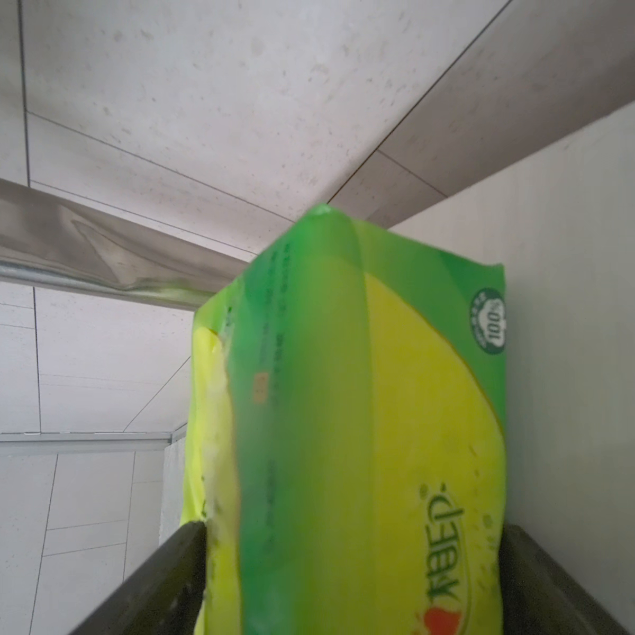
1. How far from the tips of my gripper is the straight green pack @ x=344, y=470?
Distance is 4.1 centimeters.
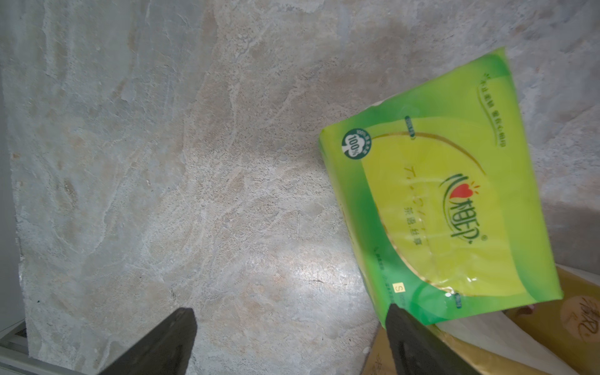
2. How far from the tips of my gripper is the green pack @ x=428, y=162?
Distance is 9.8 centimeters.
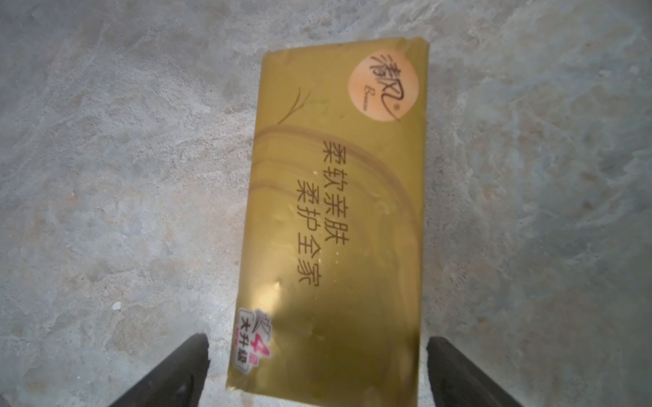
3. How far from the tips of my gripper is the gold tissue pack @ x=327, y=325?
Distance is 0.9 centimeters.
